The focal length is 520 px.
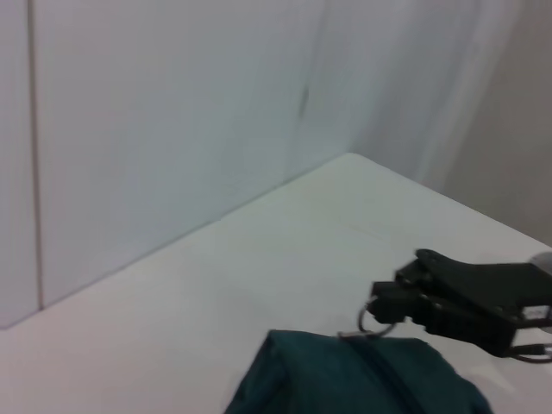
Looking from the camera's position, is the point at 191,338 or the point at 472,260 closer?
the point at 191,338

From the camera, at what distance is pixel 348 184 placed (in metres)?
0.823

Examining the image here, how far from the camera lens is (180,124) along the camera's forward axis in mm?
499

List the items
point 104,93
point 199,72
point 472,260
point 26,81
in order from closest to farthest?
point 26,81 → point 104,93 → point 199,72 → point 472,260

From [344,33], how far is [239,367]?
43.1 centimetres

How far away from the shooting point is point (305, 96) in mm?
671

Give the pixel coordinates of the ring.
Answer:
[373, 321]

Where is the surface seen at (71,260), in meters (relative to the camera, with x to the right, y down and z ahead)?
(-0.180, 0.046, 0.477)

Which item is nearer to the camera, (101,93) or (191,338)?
(101,93)

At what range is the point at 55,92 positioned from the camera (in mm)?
372

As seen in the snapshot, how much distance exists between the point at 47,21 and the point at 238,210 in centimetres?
38.3

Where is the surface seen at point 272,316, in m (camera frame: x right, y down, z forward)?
(0.002, 0.111, 0.544)

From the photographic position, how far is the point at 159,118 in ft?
1.548

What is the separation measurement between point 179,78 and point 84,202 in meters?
0.136

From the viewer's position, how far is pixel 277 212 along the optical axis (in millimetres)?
708

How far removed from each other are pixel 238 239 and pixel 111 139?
242mm

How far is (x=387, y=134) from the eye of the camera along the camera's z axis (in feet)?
3.319

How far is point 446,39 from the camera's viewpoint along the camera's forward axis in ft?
3.273
